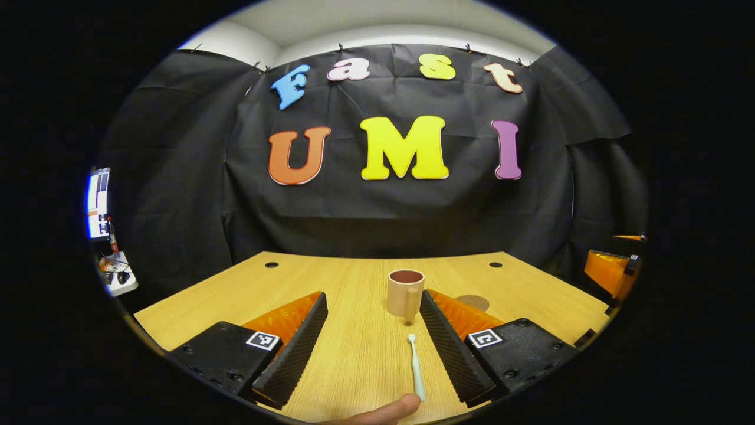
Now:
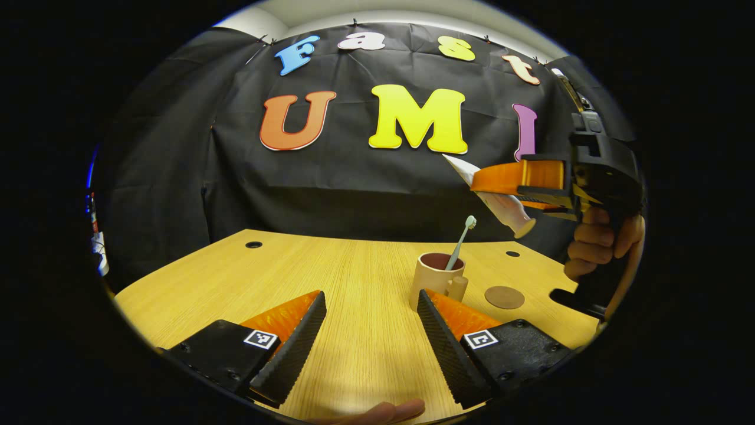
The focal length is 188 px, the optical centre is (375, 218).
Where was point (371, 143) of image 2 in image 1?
[364, 175]
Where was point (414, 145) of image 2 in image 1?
[400, 175]
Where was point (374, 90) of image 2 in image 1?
[362, 124]
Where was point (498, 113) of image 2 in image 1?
[478, 132]
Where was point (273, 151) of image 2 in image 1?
[281, 185]
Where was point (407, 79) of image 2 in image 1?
[391, 110]
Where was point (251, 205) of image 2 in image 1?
[267, 232]
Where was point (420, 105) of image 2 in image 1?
[403, 136]
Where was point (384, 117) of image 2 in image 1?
[373, 150]
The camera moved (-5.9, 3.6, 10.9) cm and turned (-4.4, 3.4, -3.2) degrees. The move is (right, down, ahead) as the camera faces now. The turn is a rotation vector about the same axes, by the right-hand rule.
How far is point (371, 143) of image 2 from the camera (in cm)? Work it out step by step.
In image 1: (364, 175)
Lens distortion: too large to triangulate
Estimated depth ≈ 55.4 cm
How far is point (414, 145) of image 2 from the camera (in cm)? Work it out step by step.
In image 1: (400, 175)
Lens distortion: too large to triangulate
Estimated depth ≈ 54.7 cm
